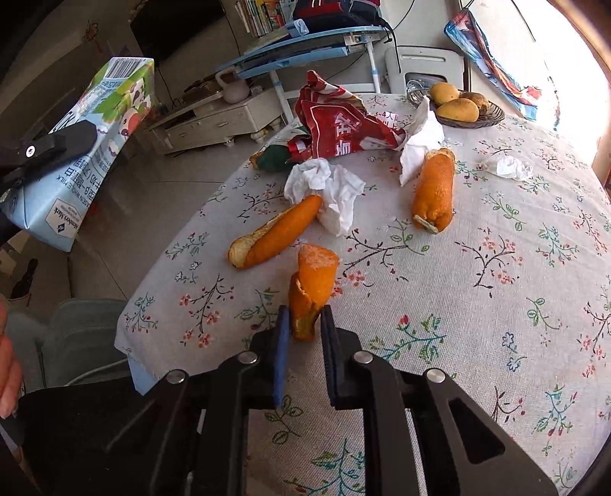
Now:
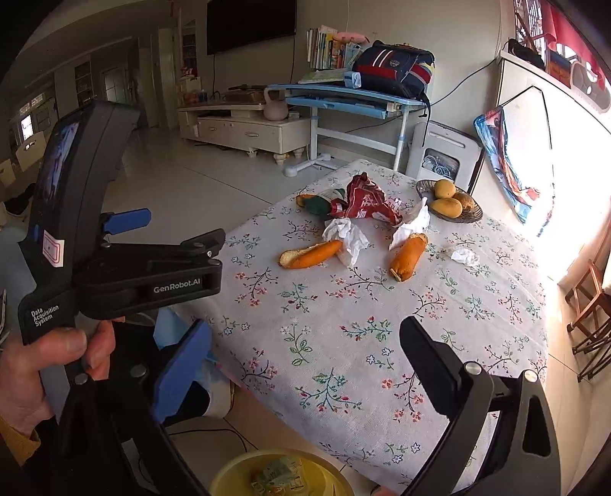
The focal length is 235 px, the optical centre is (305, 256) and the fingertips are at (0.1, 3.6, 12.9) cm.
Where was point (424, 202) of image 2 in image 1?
[427, 101]
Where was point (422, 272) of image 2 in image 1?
[464, 208]
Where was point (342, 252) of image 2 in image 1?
[325, 213]
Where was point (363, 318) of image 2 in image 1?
[388, 324]
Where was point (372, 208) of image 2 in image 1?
[356, 134]
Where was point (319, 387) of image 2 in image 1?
[325, 476]
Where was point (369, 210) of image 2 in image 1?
[353, 140]
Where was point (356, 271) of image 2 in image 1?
[358, 236]
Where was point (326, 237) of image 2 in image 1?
[293, 197]
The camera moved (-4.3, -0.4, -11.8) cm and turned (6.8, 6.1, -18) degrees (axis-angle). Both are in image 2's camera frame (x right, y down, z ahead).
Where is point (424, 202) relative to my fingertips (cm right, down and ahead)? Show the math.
In image 1: (427, 101)
Lens distortion: too large to triangulate
Estimated depth ≈ 29.1 cm
Right of the camera ≈ 16.5 cm
Down from the camera ≈ -7.4 cm
Offset = (right, down, depth) − fingertips = (16.5, -7.4, 29.1) − (0.1, 3.6, 12.9) = (16.4, -11.0, 16.2) cm
Between the fingers? no
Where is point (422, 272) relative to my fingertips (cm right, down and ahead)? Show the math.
In image 1: (464, 208)
Lens distortion: too large to triangulate
Estimated depth ≈ 27.9 cm
Right of the camera ≈ 15.2 cm
Down from the camera ≈ 2.2 cm
Offset = (right, down, depth) − fingertips = (15.2, 2.2, 27.9) − (0.1, 3.6, 12.9) = (15.1, -1.4, 15.0) cm
Between the fingers? no
